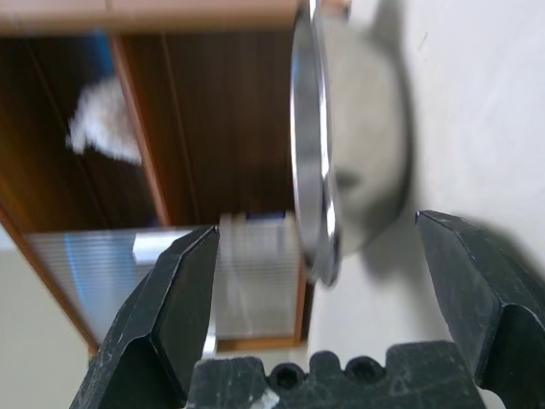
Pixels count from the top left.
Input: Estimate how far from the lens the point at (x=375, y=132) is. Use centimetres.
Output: Its depth is about 14.1 cm.
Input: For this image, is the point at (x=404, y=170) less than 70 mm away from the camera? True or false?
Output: False
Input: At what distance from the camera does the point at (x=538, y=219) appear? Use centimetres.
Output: The camera is 8.6 cm from the point at (x=538, y=219).
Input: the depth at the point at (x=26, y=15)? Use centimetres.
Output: It's about 22.8 cm away.
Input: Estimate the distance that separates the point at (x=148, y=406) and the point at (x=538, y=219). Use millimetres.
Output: approx 93 mm
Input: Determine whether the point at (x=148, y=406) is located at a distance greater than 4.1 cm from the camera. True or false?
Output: True
